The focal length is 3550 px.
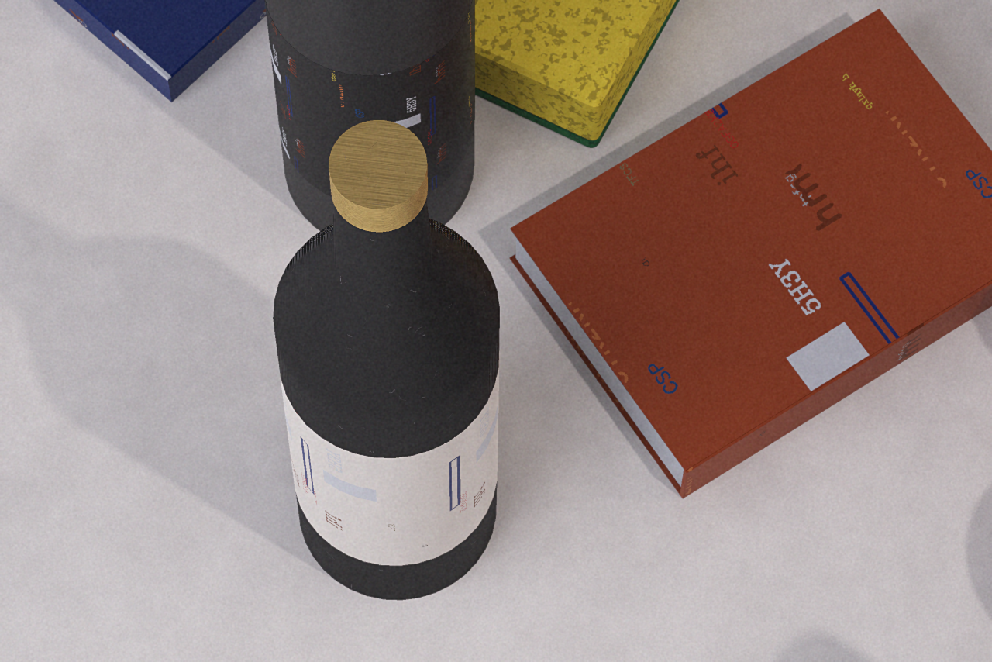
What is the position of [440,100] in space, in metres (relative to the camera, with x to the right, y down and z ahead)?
(-0.020, -0.085, 1.302)

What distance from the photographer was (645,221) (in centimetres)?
137.3

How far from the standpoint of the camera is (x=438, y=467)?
1.22m

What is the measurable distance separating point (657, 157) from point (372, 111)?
0.14 m

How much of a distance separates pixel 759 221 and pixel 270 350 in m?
0.20

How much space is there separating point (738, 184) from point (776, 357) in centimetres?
7.4

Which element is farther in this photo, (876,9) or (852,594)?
(876,9)

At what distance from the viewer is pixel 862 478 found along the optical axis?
1363 millimetres

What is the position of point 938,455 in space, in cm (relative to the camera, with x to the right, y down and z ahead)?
(17.1, 4.8, 136.7)

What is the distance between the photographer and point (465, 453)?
48.42 inches

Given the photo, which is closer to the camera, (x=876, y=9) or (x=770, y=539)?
(x=770, y=539)

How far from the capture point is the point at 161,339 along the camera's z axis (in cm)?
138.4

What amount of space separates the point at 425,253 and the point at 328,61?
154 millimetres

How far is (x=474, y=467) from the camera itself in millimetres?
1252

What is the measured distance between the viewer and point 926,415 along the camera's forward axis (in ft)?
4.51

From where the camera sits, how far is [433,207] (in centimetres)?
138.1

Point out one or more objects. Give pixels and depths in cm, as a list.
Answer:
- bottle (390,377): 115.8 cm
